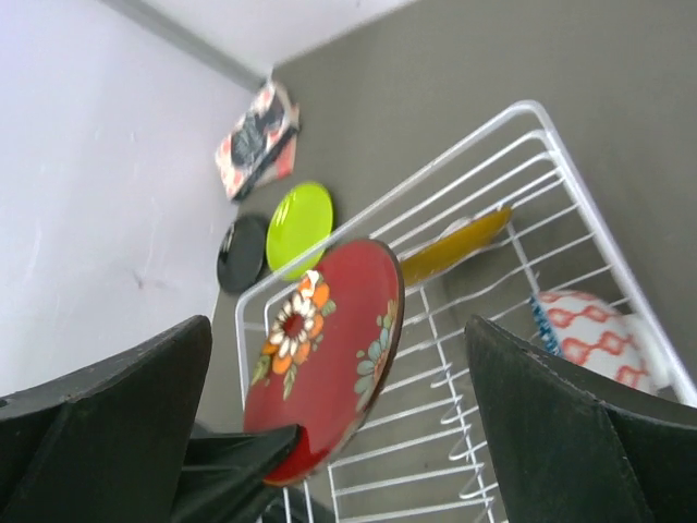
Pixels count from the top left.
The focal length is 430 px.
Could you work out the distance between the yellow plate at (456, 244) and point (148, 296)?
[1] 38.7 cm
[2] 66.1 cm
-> [2]
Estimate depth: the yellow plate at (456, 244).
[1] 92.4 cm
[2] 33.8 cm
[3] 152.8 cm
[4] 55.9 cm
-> [2]
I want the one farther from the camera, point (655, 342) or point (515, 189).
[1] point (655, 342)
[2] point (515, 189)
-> [2]
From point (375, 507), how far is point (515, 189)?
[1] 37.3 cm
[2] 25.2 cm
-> [1]
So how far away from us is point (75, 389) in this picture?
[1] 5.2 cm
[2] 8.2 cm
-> [2]
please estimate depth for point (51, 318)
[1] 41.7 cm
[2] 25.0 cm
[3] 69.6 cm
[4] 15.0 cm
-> [3]
